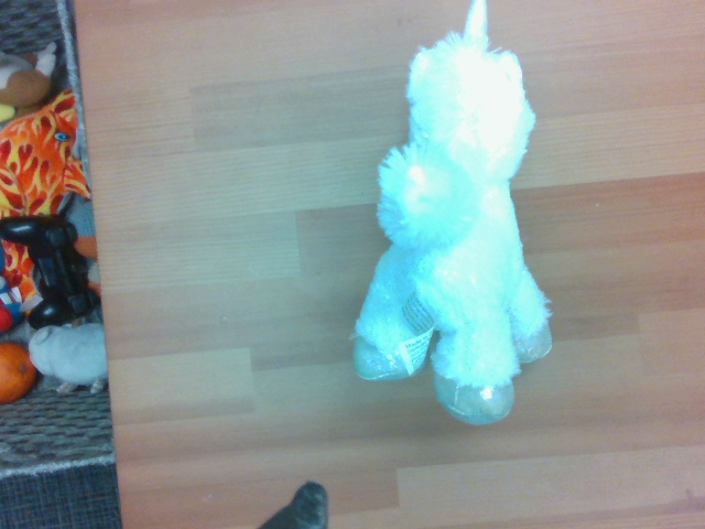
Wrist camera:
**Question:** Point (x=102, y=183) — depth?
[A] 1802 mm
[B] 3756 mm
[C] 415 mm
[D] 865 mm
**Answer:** C

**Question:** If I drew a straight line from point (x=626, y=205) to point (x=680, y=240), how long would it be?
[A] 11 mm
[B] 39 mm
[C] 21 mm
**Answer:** B

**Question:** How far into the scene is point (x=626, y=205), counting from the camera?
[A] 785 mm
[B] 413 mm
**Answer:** B

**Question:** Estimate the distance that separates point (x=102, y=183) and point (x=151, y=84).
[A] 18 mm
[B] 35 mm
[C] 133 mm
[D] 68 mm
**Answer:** D

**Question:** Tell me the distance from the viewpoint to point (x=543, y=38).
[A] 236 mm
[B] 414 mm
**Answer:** B

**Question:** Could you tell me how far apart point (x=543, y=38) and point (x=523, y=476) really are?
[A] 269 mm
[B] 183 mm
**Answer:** A

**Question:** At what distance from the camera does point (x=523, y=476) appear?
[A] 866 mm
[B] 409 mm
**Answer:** B

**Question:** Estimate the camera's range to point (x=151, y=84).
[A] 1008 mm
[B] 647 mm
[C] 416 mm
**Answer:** C

